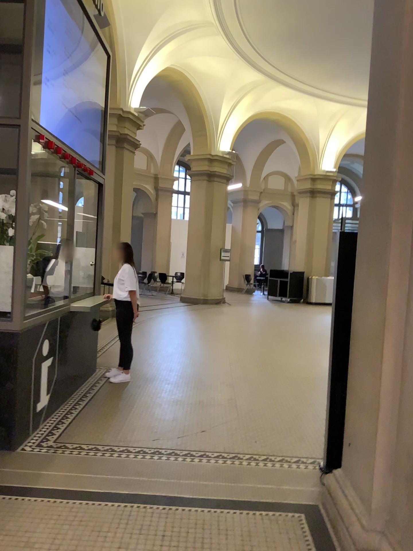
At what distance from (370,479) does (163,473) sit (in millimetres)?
1459

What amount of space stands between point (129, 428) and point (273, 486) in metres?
1.44

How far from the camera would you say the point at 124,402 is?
4.64m

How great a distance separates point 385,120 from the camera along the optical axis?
7.75 feet

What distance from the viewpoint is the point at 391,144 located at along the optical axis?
232 cm

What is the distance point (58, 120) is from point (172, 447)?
297 centimetres

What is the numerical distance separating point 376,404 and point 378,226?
3.03 feet

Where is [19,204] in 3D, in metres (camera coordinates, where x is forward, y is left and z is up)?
(3.47, 1.43, 0.53)

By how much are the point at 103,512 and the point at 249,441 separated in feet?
4.98

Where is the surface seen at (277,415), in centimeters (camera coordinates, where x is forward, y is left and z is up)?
(452, -69, -140)

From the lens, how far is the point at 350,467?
2672mm

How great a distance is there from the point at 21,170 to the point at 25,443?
82.7 inches

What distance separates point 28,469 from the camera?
319 centimetres

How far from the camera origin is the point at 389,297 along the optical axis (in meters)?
2.31

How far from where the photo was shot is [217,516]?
9.01 feet

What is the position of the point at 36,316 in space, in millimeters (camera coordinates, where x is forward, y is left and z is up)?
(3789, 1414, -352)

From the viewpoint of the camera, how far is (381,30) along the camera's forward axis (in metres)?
2.62

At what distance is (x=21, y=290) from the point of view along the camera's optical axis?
138 inches

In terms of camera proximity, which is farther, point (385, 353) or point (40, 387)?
point (40, 387)
